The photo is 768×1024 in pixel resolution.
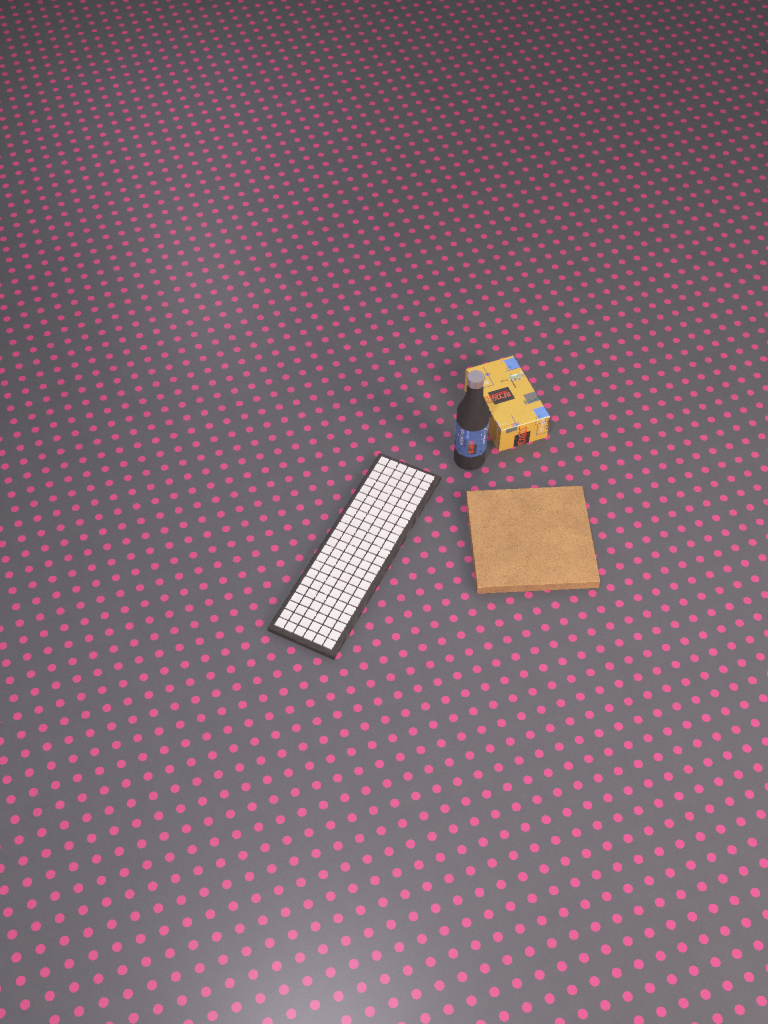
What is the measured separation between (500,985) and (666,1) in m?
2.591

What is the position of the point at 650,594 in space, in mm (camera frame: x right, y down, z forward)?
(472, 146, 2225)

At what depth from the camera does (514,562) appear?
2.240 m

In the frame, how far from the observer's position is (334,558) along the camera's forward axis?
225.2 centimetres

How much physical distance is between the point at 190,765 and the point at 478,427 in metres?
0.788

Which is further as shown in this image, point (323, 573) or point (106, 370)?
point (106, 370)

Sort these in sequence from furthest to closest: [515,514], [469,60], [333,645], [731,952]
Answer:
1. [469,60]
2. [515,514]
3. [333,645]
4. [731,952]

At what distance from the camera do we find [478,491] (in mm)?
2334

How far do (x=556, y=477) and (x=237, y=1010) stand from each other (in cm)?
110.9

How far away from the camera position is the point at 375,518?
2308 millimetres

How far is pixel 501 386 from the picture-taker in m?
2.433

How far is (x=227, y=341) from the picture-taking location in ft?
8.510

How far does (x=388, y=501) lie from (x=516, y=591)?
295mm

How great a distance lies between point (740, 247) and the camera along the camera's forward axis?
2756mm

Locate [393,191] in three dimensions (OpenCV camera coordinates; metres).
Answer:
(0.022, -0.733, 2.871)

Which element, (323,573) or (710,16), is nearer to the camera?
(323,573)

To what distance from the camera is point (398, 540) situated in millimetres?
2279

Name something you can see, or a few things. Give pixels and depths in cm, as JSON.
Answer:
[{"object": "box", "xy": [531, 540], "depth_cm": 226.8}, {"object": "keyboard", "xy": [354, 556], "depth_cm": 225.9}]
